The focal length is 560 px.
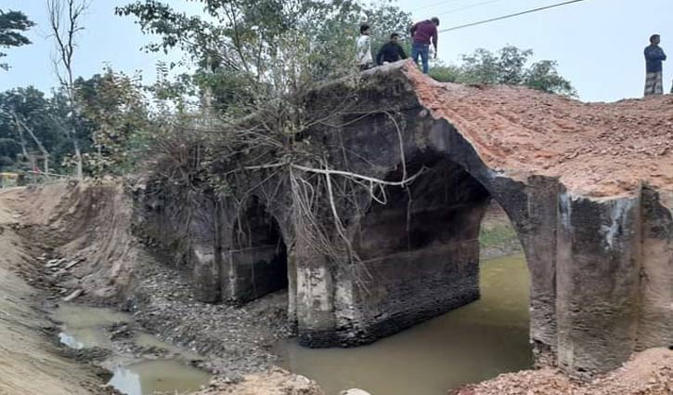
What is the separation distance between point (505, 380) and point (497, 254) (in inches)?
500

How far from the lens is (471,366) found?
941cm

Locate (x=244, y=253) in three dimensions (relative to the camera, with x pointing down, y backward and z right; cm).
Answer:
(123, -1238, -203)

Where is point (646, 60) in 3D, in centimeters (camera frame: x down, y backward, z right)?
(-282, -1159, 641)

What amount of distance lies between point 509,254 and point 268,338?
37.5 ft

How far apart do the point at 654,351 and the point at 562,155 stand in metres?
2.97

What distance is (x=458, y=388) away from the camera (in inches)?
324

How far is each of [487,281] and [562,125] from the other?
23.6ft

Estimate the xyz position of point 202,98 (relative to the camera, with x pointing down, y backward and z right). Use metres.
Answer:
(-1.93, -10.98, -2.62)

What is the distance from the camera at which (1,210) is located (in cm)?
1895

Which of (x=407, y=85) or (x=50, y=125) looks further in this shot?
(x=50, y=125)

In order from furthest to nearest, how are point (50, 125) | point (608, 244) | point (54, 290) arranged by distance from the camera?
point (50, 125) > point (54, 290) > point (608, 244)

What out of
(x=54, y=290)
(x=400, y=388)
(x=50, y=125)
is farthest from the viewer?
(x=50, y=125)

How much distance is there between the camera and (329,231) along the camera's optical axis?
401 inches

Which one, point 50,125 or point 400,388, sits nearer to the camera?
point 400,388

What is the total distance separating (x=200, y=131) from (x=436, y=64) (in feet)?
54.6

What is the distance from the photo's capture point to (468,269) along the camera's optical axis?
42.2ft

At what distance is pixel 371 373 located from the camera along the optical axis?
927 centimetres

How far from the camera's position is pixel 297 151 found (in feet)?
32.7

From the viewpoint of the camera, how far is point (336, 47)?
33.6 ft

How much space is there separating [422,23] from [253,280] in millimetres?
6614

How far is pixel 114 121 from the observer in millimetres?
11219
